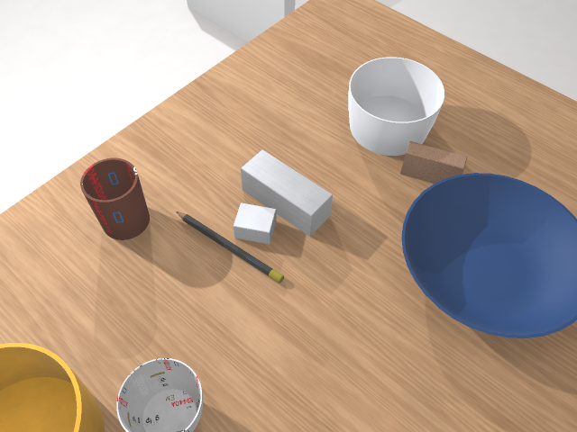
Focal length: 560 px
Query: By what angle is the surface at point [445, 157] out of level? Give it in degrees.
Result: 1°
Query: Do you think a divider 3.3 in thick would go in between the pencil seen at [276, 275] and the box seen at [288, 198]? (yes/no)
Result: no
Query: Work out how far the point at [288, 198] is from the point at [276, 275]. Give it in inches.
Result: 3.2 in
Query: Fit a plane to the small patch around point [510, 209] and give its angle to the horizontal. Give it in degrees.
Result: 40°
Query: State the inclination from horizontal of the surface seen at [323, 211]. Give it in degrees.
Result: 89°
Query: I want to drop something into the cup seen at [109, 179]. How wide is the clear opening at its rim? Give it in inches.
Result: 2.0 in
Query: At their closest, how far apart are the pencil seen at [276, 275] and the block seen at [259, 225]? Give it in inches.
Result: 0.3 in
